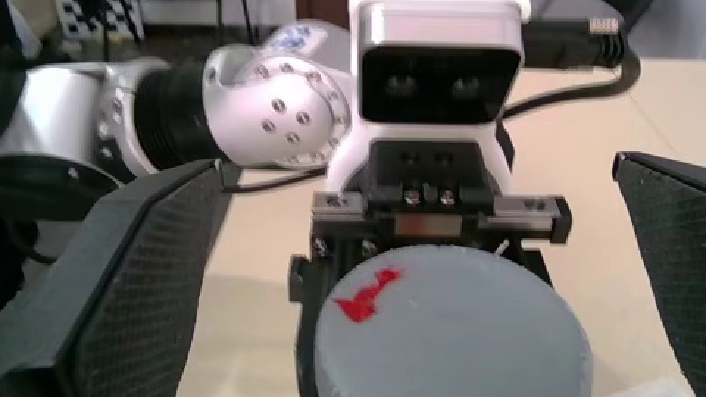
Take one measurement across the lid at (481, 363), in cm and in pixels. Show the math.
Physical span ~ 4.6 cm
Edges: (314, 363), (592, 363)
Apparent span = 592 - 314 = 278 px
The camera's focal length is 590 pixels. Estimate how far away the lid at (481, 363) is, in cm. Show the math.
Distance from the camera = focal length * physical span / apparent span = 590 * 4.6 / 278 = 9.8 cm
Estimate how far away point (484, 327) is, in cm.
10.0
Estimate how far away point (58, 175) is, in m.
0.28
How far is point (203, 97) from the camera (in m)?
0.27
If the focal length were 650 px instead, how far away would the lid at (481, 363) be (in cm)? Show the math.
Distance from the camera = focal length * physical span / apparent span = 650 * 4.6 / 278 = 10.8 cm
